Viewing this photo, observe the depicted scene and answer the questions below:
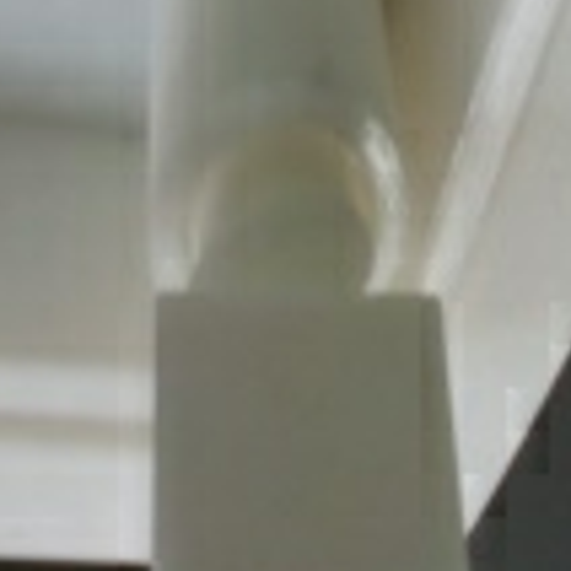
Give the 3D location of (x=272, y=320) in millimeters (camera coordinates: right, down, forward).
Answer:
(-1, 2, 90)

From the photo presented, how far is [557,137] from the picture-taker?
0.348 feet

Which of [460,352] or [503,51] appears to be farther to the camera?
[460,352]

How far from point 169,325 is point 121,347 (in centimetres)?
3.4

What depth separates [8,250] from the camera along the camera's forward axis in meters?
0.123

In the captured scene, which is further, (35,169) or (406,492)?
(35,169)

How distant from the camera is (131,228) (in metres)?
0.129

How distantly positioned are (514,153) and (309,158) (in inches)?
1.04

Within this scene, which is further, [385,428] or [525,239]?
[525,239]

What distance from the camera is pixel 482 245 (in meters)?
0.115

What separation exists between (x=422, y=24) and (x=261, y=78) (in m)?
0.029

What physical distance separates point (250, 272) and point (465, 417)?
1.95 inches

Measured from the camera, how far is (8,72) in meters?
0.127

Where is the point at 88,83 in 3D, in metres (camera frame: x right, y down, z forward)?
(-0.030, -0.018, 0.129)

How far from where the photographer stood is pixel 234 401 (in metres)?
0.088

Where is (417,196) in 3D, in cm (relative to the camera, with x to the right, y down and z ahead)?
(1.8, -0.7, 11.7)

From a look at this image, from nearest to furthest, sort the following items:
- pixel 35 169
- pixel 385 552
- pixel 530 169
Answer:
pixel 385 552 < pixel 530 169 < pixel 35 169

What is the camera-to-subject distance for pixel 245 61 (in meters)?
0.101

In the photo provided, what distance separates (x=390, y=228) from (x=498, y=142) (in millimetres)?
14

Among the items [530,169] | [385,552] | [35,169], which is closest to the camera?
[385,552]

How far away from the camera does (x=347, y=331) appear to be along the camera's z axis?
0.091 metres

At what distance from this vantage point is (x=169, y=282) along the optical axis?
0.106m
